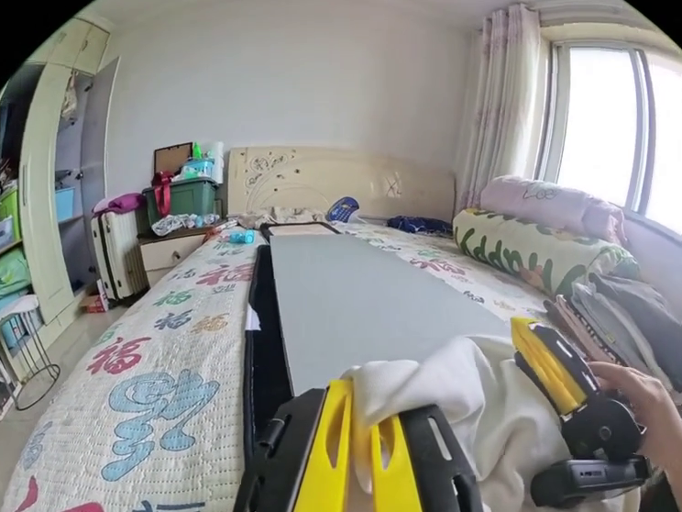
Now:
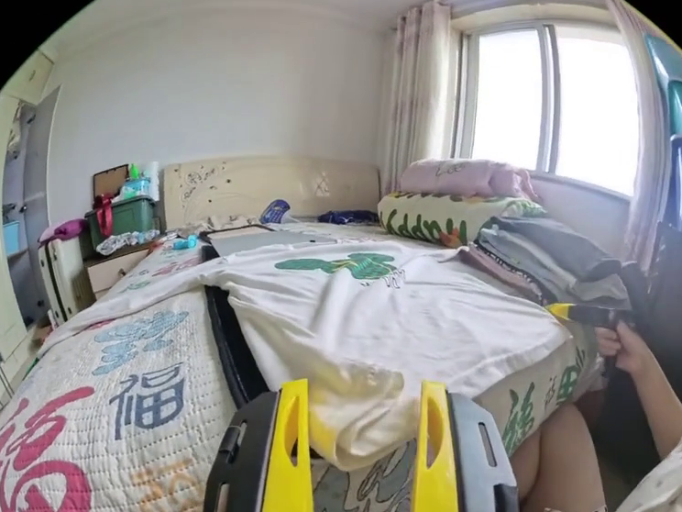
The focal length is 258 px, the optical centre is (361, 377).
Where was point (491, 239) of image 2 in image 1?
[585, 299]
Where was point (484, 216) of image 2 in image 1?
[573, 258]
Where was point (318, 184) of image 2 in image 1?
[390, 185]
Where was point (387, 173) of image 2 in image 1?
[465, 183]
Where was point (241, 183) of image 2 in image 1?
[310, 175]
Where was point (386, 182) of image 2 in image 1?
[463, 191]
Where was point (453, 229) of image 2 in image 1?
[536, 266]
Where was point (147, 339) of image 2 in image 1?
[167, 422]
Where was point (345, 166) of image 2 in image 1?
[420, 169]
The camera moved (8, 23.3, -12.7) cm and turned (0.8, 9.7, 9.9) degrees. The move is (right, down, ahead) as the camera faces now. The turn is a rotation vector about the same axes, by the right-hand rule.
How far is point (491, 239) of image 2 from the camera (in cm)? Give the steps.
Match in image 1: (585, 299)
Lens distortion: too large to triangulate
Estimated depth ≈ 110.5 cm
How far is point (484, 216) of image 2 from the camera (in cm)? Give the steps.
Match in image 1: (573, 258)
Lens distortion: too large to triangulate
Estimated depth ≈ 146.0 cm
